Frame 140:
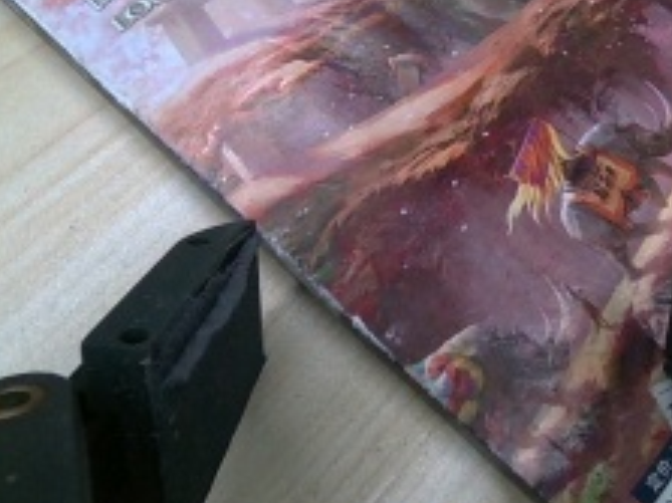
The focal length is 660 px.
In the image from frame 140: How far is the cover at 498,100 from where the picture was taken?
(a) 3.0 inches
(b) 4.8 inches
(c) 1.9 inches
b
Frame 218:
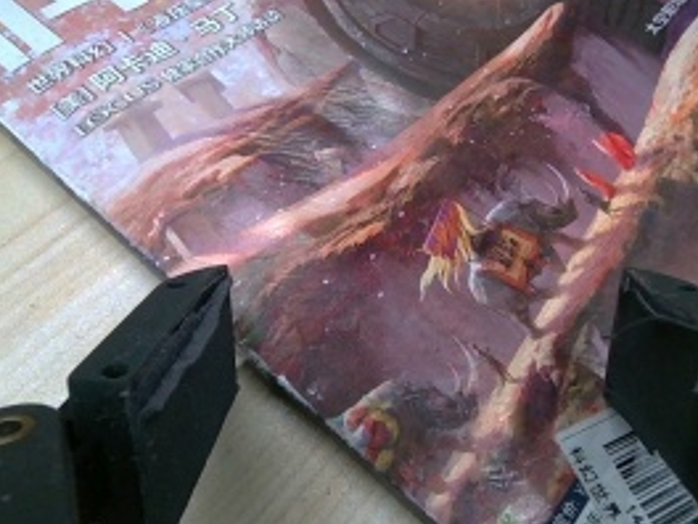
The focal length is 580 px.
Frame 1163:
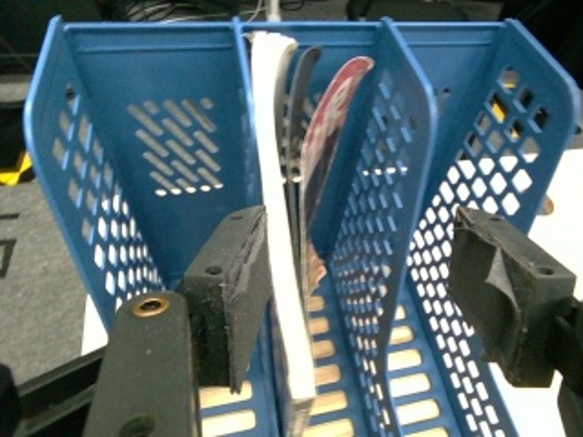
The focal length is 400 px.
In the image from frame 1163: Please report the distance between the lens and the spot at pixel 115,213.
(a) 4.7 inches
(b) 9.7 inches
b
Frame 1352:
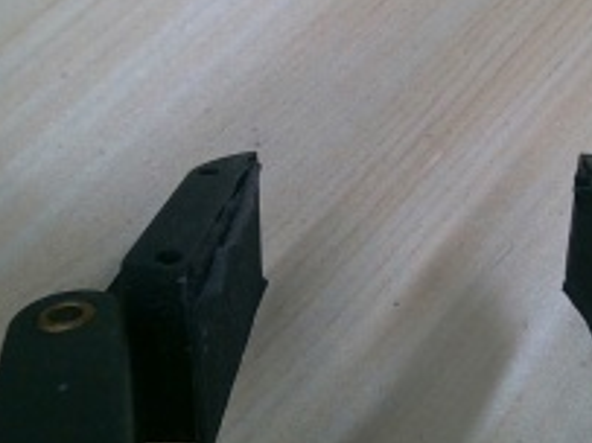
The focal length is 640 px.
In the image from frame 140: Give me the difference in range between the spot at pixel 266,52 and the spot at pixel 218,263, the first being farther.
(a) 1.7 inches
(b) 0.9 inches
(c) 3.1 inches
a
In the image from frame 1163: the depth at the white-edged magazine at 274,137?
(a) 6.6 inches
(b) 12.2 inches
a
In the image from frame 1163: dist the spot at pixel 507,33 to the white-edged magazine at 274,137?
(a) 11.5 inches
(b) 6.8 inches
b
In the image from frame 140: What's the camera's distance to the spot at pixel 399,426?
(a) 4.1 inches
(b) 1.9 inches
a
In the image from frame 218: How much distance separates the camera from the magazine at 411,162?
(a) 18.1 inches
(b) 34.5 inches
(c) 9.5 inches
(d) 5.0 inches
d
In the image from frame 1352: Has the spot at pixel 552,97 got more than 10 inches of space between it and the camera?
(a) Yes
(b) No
b
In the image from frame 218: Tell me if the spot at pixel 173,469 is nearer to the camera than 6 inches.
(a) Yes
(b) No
a
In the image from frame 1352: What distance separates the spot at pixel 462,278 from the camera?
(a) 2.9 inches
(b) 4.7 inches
b
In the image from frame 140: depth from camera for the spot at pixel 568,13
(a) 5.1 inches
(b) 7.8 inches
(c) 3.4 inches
a
